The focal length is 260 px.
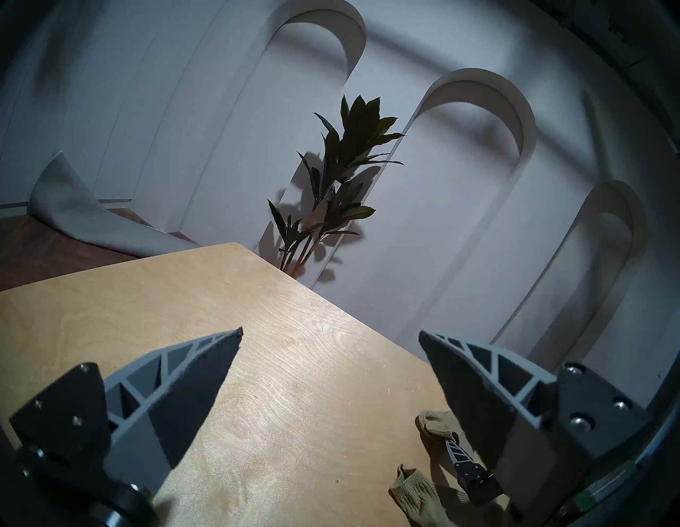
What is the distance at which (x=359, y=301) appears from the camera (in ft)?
6.650

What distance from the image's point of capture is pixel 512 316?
1.858 meters

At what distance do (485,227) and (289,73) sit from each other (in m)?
1.791

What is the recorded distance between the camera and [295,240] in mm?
1637

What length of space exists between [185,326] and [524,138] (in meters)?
2.230

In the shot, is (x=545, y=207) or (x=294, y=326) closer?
(x=294, y=326)

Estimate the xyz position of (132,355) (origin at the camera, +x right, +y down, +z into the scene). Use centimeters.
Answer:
(-21.7, 9.9, 24.5)

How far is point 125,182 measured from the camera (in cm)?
183.6

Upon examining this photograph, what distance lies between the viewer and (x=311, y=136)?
1.844 meters

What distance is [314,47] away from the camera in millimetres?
1727

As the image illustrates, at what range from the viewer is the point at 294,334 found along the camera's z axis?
0.449m

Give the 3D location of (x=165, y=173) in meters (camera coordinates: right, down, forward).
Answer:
(-1.355, -0.704, 1.902)

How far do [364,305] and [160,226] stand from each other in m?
1.789

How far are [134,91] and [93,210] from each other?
2.780ft

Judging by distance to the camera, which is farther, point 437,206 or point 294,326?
point 437,206

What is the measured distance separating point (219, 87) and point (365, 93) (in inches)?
41.97

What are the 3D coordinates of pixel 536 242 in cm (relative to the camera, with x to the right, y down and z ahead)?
(133.7, -12.7, 156.9)

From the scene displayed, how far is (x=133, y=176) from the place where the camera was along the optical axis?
1.873 metres

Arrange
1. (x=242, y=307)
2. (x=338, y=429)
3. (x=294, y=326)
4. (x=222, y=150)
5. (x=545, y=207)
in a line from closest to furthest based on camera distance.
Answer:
(x=338, y=429) < (x=242, y=307) < (x=294, y=326) < (x=545, y=207) < (x=222, y=150)

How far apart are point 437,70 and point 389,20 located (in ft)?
1.577

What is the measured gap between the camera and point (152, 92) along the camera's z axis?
1.566 m

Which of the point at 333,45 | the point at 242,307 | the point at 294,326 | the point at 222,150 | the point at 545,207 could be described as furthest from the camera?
the point at 222,150

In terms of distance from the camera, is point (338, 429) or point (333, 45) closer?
point (338, 429)
